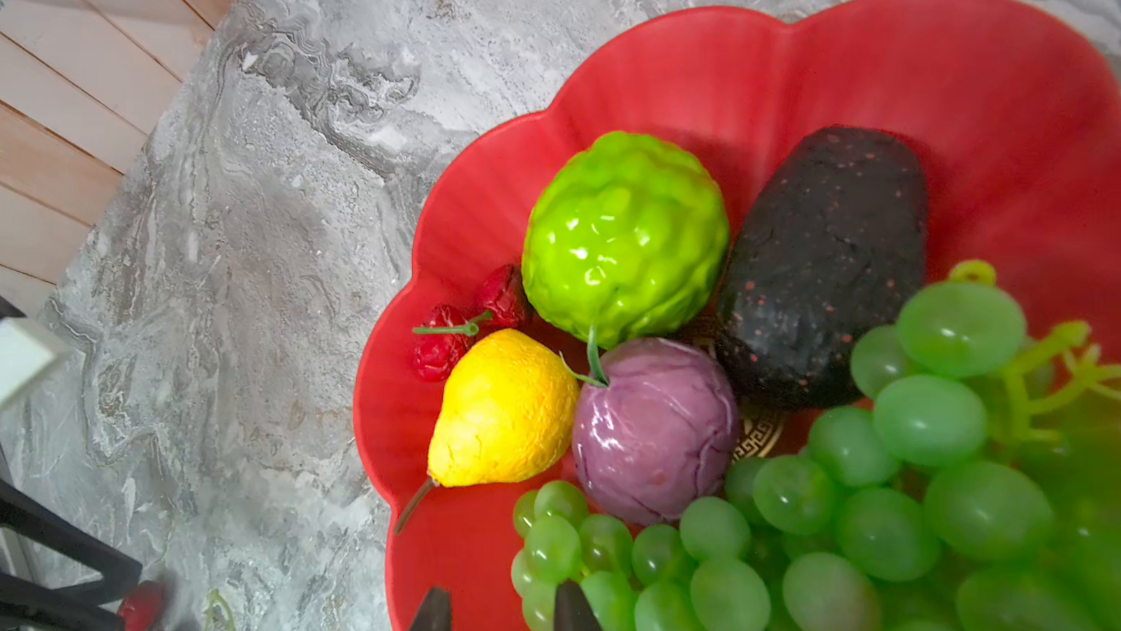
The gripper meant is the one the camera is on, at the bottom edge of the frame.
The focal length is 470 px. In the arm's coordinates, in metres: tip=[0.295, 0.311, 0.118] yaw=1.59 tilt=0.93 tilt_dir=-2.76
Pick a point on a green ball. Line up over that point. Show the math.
Green ball: pixel (624, 237)
Going straight down, the gripper lands at: (608, 576)
Gap right in the picture ≈ 0.030 m
Gap up in the picture ≈ 0.090 m
Picture right, in the arm's axes = (cos(yaw), sin(yaw)) = (cos(1.59), sin(1.59)) = (-0.019, 1.000)
Picture up, in the arm's axes = (-sin(yaw), cos(yaw)) = (-1.000, -0.019)
Move = gap right · picture right + gap up · picture up = 0.030 · (-0.019, 1.000) + 0.090 · (-1.000, -0.019) = (-0.091, 0.028) m
Goal = tip + move = (0.295, 0.311) + (-0.091, 0.028) = (0.204, 0.339) m
Length of the move = √((-0.091)² + 0.028²) = 0.095 m
Lined up to begin with (within 0.02 m)? 0.095 ≥ 0.02, so no
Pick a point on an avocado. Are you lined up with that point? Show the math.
Avocado: pixel (823, 259)
Going straight down, the gripper lands at: (608, 576)
Gap right in the picture ≈ 0.080 m
Gap up in the picture ≈ 0.078 m
Picture right, in the arm's axes = (cos(yaw), sin(yaw)) = (cos(1.59), sin(1.59)) = (-0.019, 1.000)
Picture up, in the arm's axes = (-sin(yaw), cos(yaw)) = (-1.000, -0.019)
Move = gap right · picture right + gap up · picture up = 0.080 · (-0.019, 1.000) + 0.078 · (-1.000, -0.019) = (-0.080, 0.079) m
Goal = tip + move = (0.295, 0.311) + (-0.080, 0.079) = (0.215, 0.390) m
Length of the move = √((-0.080)² + 0.079²) = 0.112 m
Lined up (within 0.02 m)? 0.112 ≥ 0.02, so no
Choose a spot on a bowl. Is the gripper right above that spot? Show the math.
Bowl: pixel (875, 63)
Going straight down, the gripper lands at: (608, 576)
Gap right in the picture ≈ 0.112 m
Gap up in the picture ≈ 0.146 m
Picture right, in the arm's axes = (cos(yaw), sin(yaw)) = (cos(1.59), sin(1.59)) = (-0.019, 1.000)
Picture up, in the arm's axes = (-sin(yaw), cos(yaw)) = (-1.000, -0.019)
Move = gap right · picture right + gap up · picture up = 0.112 · (-0.019, 1.000) + 0.146 · (-1.000, -0.019) = (-0.148, 0.109) m
Goal = tip + move = (0.295, 0.311) + (-0.148, 0.109) = (0.147, 0.420) m
Length of the move = √((-0.148)² + 0.109²) = 0.184 m
Lined up (within 0.02 m)? 0.184 ≥ 0.02, so no
